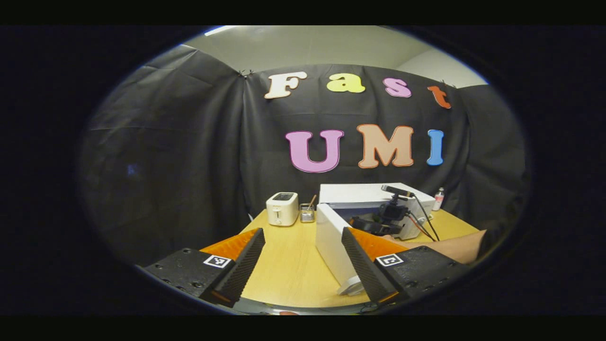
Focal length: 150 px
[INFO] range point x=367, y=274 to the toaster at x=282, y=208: 614 millimeters
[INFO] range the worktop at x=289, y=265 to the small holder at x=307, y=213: 377 millimeters
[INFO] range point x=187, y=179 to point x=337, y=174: 767 millimeters
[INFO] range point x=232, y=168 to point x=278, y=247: 565 millimeters
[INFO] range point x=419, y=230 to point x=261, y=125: 953 millimeters
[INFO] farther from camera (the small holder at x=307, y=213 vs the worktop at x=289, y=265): The small holder
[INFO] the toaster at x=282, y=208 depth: 658 millimeters
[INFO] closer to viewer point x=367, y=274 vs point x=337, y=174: Point x=367, y=274
